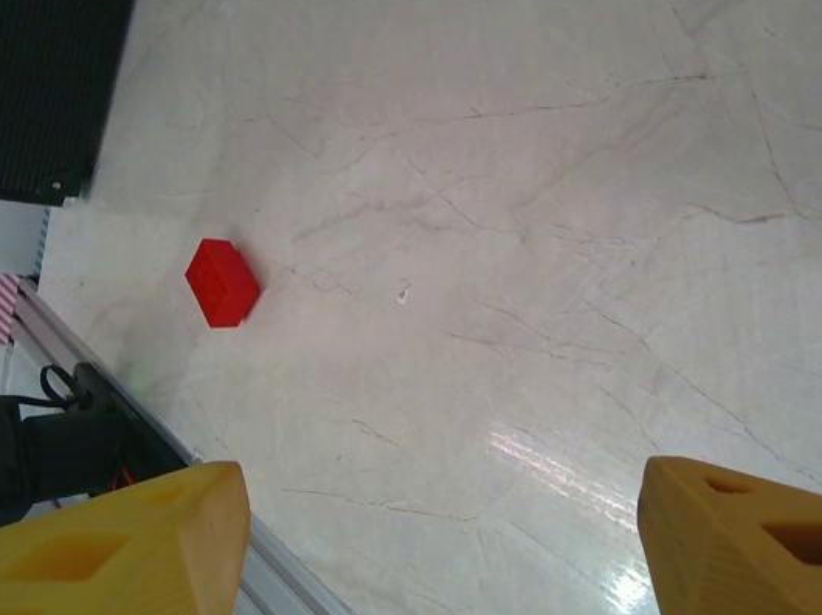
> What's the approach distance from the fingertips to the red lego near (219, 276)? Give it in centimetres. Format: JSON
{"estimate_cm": 25.5}
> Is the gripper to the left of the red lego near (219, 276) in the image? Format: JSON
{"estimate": false}
